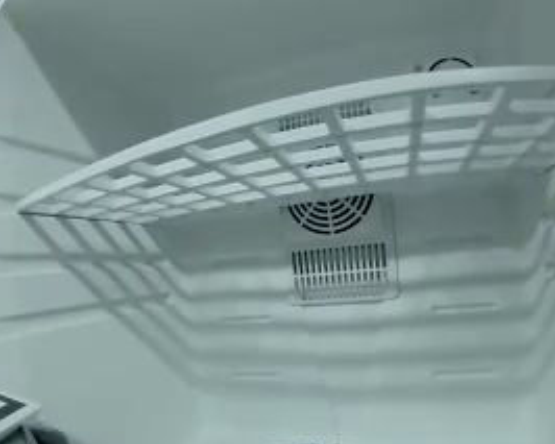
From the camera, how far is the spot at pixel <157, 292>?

30.6 cm.

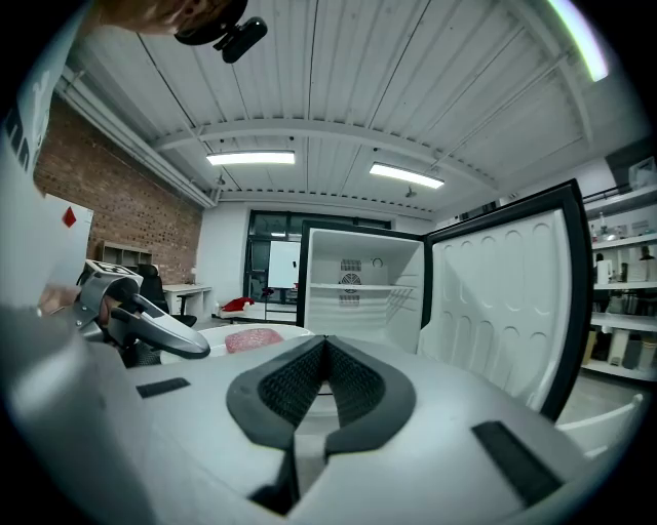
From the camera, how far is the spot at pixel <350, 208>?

357.8 cm.

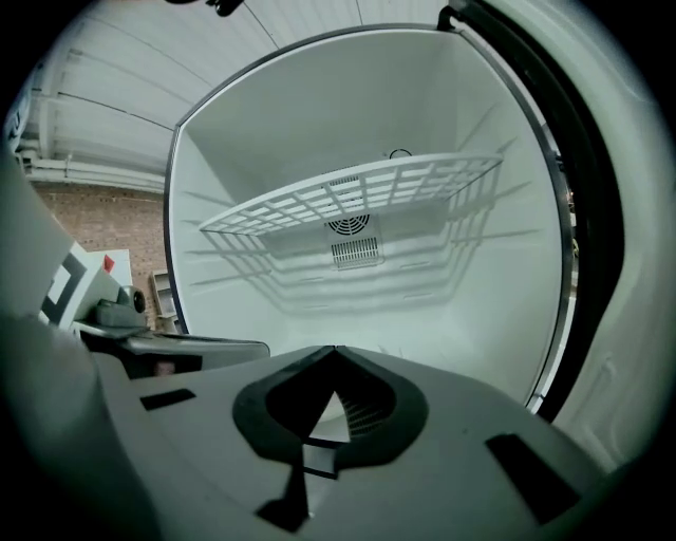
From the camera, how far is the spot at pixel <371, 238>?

29.7 cm.

